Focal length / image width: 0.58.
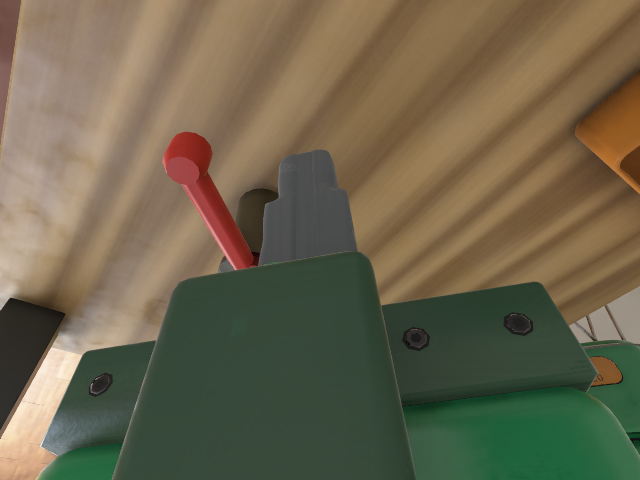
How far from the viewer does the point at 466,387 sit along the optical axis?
6.0 cm

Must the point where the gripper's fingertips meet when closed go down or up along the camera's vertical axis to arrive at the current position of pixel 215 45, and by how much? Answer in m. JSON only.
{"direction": "up", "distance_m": 0.092}

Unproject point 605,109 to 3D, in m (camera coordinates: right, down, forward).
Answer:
(0.191, -0.087, 0.254)

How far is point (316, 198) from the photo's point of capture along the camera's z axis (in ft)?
0.398

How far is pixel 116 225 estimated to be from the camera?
315 mm

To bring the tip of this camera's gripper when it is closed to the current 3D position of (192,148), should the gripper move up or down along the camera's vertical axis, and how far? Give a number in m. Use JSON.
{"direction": "up", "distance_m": 0.020}

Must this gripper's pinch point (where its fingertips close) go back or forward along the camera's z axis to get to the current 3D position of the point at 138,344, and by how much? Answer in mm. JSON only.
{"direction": "back", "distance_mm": 77}

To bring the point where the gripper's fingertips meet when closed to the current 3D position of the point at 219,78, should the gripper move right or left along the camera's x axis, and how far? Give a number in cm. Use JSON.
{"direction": "left", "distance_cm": 6.0}

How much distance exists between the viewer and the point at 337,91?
0.816 feet

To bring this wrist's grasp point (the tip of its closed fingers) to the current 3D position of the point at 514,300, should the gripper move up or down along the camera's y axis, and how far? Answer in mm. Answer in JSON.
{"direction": "down", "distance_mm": 35}

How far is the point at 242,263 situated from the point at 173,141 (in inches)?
3.17

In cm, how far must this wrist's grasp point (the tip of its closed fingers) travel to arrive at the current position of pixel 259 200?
13.5

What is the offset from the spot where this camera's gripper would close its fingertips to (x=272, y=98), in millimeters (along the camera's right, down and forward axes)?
(-28, -69, 94)

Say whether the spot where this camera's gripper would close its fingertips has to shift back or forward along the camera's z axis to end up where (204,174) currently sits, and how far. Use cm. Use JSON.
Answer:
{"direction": "forward", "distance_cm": 3.6}

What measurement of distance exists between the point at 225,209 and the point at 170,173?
3.6cm

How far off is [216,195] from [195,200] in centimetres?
1.1

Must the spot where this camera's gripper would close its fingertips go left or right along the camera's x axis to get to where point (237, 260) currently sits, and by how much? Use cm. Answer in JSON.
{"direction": "left", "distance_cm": 4.6}

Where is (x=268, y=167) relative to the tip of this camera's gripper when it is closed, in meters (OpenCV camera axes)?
(-0.035, -0.030, 0.128)

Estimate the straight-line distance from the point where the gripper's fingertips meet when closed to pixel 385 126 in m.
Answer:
0.133

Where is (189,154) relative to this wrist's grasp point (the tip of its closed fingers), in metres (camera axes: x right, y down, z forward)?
(-0.059, -0.017, 0.026)
